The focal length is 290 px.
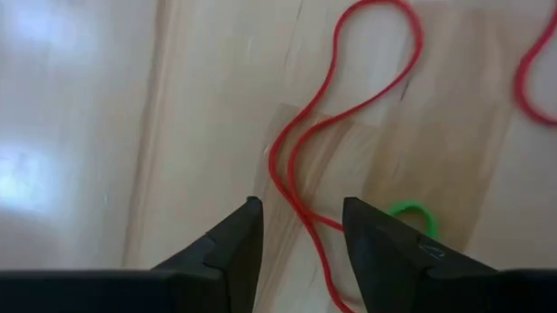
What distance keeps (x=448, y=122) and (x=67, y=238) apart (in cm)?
18.3

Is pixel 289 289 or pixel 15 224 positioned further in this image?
pixel 15 224

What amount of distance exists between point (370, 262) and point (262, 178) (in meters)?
0.058

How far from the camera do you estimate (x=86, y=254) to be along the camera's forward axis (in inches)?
5.71

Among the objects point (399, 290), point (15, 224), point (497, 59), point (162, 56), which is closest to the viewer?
point (399, 290)

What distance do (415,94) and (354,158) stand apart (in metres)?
0.033

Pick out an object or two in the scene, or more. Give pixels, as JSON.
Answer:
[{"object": "long red rubber band", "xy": [290, 166]}]

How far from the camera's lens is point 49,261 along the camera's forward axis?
0.150 meters

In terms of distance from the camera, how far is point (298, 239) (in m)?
0.124

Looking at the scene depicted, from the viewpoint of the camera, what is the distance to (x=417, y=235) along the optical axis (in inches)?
2.90

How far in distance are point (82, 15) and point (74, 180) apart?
0.254 ft

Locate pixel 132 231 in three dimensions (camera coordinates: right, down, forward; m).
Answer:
(-0.070, 0.036, 0.139)

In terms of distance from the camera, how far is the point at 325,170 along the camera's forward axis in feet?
0.391

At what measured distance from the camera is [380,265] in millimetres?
75

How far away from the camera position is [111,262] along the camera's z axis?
0.143 m

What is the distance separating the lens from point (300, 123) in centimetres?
11.9

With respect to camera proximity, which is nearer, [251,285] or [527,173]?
[251,285]

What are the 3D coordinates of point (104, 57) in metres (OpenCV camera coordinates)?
(-0.080, -0.045, 0.132)
